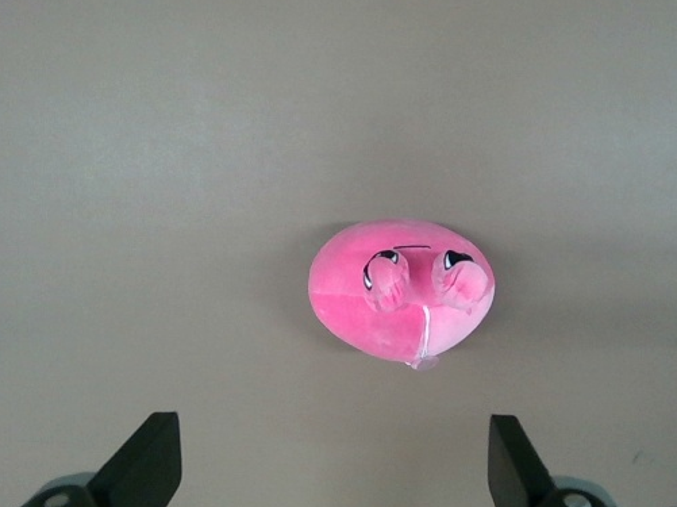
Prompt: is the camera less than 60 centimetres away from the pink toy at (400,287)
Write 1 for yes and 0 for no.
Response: 1

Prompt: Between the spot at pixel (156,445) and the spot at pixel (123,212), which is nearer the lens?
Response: spot at pixel (156,445)

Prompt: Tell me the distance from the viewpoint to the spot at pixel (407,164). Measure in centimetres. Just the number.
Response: 60.5

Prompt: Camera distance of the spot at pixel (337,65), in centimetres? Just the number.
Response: 59.4

